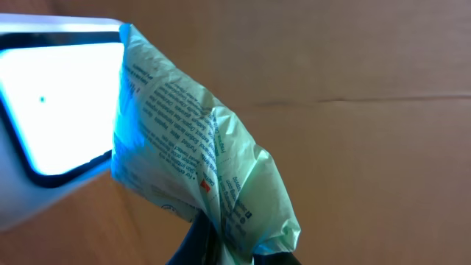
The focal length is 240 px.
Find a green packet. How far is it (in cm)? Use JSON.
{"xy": [190, 161], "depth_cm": 8.3}
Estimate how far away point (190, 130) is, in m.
0.085
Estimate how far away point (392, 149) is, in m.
0.264
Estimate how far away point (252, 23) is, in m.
0.216
